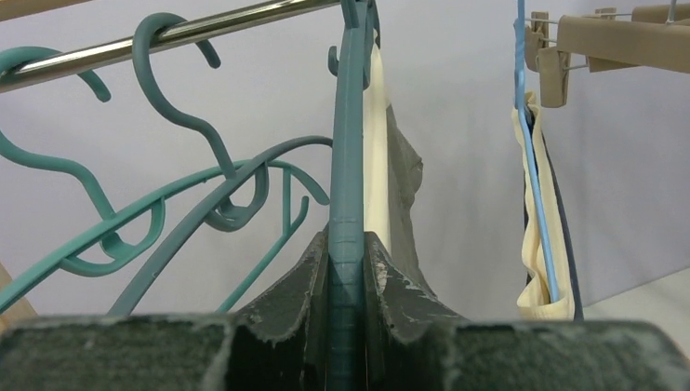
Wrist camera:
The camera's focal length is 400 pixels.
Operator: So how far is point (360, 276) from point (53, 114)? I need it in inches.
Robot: 18.5 in
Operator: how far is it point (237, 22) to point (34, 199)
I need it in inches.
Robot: 16.1 in
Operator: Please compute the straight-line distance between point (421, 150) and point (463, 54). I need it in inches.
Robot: 5.2 in
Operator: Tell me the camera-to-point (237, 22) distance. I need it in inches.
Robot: 8.1 in
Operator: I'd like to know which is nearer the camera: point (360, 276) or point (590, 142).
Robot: point (360, 276)
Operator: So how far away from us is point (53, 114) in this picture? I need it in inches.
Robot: 17.4 in
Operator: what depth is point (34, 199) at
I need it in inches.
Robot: 18.3 in
